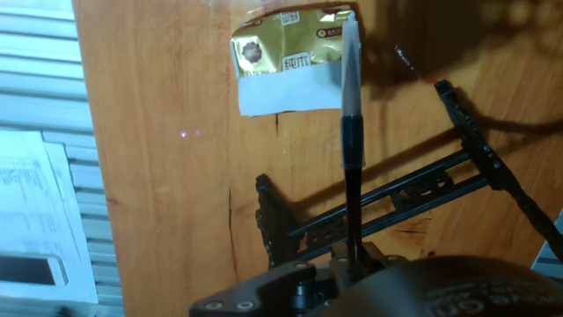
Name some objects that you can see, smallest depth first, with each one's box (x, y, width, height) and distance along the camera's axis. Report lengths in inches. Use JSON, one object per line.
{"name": "gold tissue pack", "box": [230, 5, 126, 112], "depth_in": 15.0}
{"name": "black metal rack", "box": [256, 80, 305, 187], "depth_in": 18.3}
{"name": "white paper sheet", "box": [0, 130, 98, 174], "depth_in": 22.1}
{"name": "smartphone", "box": [0, 253, 68, 33], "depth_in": 24.4}

